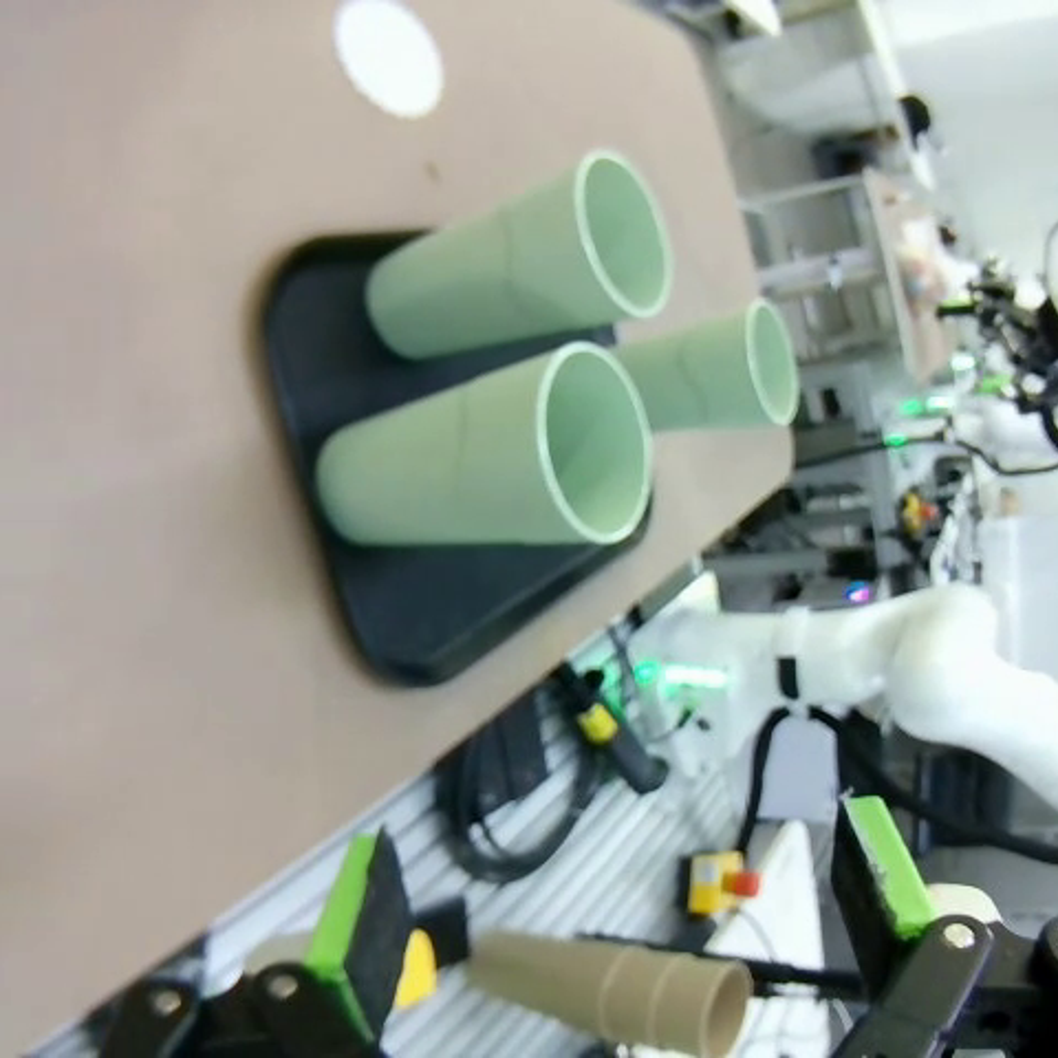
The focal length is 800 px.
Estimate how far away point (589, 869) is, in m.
0.840
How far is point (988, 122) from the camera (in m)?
3.458
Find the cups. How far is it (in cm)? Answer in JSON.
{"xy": [494, 452], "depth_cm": 32.1}
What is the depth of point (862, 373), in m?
2.126
